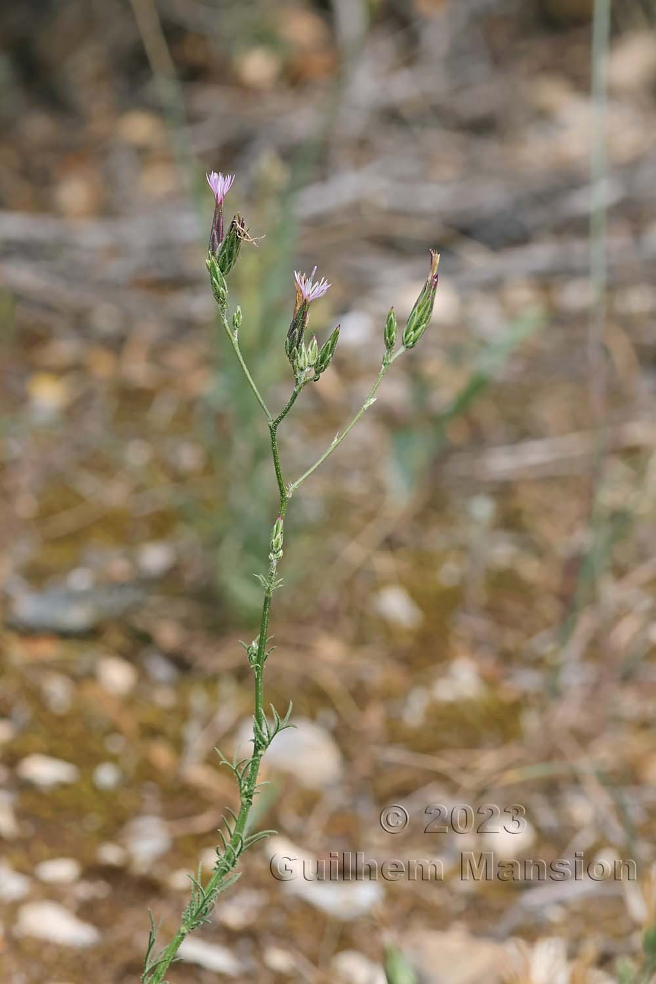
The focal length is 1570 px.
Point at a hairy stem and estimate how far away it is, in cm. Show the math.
Location: (350, 424)
Edge pixels: (289, 497), (403, 348)
Size in the image = √((403 - 289)² + (497 - 348)²) = 188 px
Real size ≈ 3.7 cm
Depth = focal length · real size / size in the image = 1570 · 3.7 / 188 = 30.9 cm
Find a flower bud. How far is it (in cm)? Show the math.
Location: (422, 306)
Edge pixels: (409, 348), (439, 254)
Size in the image = √((439 - 409)² + (348 - 254)²) = 99 px
Real size ≈ 2.0 cm
Depth = focal length · real size / size in the image = 1570 · 2.0 / 99 = 31.7 cm
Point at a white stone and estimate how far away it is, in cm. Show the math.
Location: (320, 891)
Edge pixels: (265, 849), (369, 911)
Size in the image = √((369 - 265)² + (911 - 849)²) = 121 px
Real size ≈ 3.3 cm
Depth = focal length · real size / size in the image = 1570 · 3.3 / 121 = 42.8 cm
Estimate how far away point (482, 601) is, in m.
0.54
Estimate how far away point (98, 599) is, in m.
0.50
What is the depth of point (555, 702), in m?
0.49
